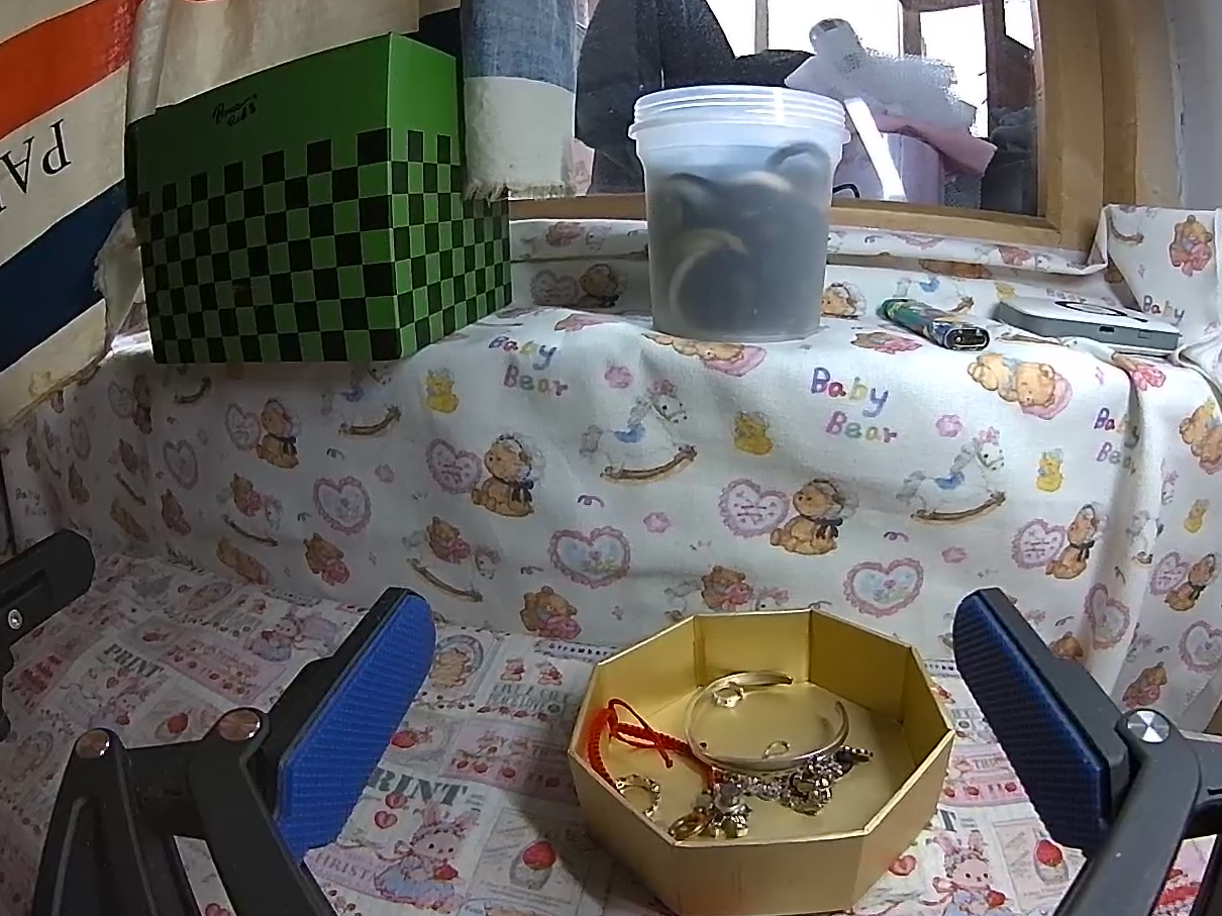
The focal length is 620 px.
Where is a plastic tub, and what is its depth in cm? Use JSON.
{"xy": [738, 162], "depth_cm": 23.0}
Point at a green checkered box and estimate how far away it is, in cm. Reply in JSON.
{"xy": [306, 221], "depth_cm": 20.8}
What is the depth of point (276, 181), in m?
0.202
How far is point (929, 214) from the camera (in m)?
0.369
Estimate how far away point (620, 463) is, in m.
0.255
